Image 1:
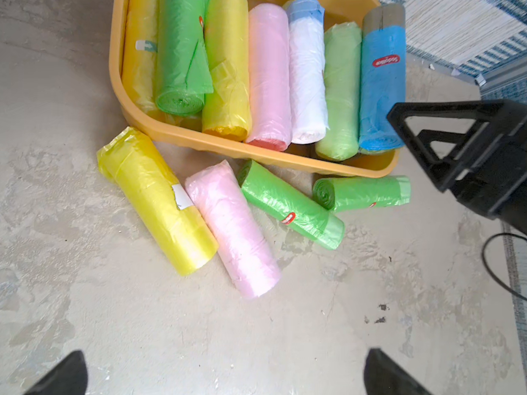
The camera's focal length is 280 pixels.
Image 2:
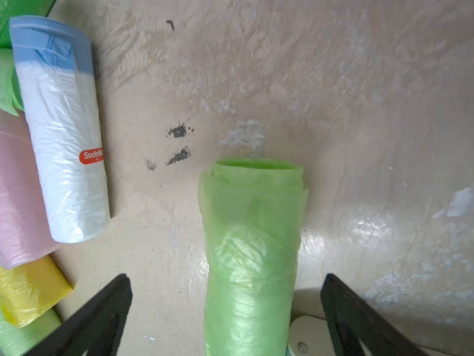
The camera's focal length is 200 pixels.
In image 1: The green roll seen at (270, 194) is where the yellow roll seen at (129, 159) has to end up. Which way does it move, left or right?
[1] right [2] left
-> 1
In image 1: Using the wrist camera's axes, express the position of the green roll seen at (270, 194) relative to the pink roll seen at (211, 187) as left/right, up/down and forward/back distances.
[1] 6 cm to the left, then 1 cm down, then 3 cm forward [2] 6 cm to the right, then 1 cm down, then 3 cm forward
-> 2
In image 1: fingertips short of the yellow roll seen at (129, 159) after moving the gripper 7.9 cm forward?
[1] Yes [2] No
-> 1
